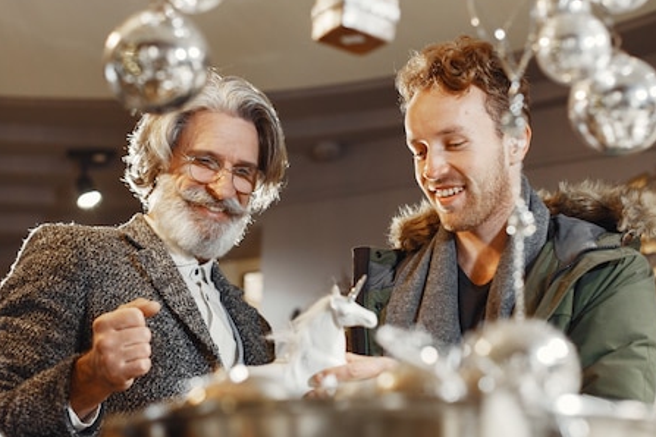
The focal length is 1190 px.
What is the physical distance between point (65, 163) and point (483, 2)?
2.36m

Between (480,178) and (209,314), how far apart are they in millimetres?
503

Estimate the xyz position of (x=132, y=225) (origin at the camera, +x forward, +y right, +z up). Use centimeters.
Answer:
(202, -33, -1)

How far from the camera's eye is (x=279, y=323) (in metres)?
5.43

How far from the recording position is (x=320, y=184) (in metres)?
5.38

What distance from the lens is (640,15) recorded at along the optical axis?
3.89m

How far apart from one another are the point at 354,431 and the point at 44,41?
392cm

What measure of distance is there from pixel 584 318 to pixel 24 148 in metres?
4.03

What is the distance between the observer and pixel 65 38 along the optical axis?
4360mm

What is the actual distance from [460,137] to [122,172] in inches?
144

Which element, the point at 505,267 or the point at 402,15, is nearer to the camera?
the point at 505,267

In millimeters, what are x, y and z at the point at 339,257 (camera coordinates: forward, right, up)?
(5321, 52, -173)

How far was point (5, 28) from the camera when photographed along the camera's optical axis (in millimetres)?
4297

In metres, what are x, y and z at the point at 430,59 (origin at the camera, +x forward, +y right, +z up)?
(2.05, 0.18, 0.27)

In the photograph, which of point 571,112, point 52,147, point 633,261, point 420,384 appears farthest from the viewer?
point 52,147

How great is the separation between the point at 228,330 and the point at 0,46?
9.21ft

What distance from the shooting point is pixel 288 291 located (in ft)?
17.9

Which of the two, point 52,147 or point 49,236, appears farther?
point 52,147

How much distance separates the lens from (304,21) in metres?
4.19

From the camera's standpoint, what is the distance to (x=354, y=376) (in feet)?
4.12

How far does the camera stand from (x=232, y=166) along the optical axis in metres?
2.05

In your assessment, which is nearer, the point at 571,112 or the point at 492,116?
the point at 571,112

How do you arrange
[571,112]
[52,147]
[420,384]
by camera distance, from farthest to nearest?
[52,147]
[571,112]
[420,384]
